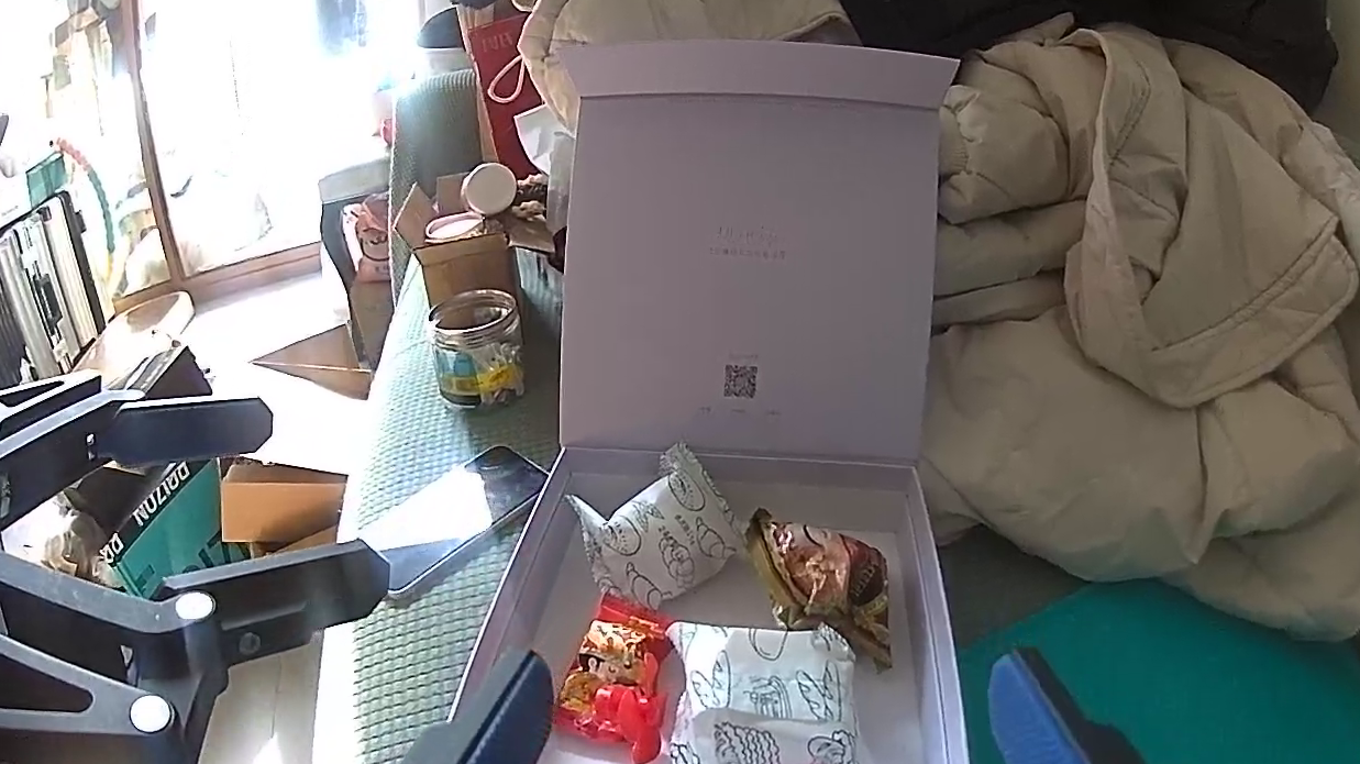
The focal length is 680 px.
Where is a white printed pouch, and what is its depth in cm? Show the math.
Location: (656, 539)
Edge pixels: (589, 568), (725, 500)
Apparent size = √((725 - 589)² + (568 - 500)²) = 152 px
True size ≈ 8.8 cm
Depth = focal length · true size / apparent size = 680 · 8.8 / 152 = 39.4 cm
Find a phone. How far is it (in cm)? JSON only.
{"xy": [459, 517], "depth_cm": 42.5}
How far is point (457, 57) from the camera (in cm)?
102.3
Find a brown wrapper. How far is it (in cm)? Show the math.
Location: (827, 583)
Edge pixels: (746, 551), (888, 612)
Apparent size = √((888 - 746)² + (612 - 551)²) = 155 px
True size ≈ 8.4 cm
Depth = focal length · true size / apparent size = 680 · 8.4 / 155 = 36.9 cm
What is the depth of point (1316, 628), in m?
0.336
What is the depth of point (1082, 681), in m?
0.356
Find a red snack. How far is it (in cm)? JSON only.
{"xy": [609, 673], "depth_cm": 32.8}
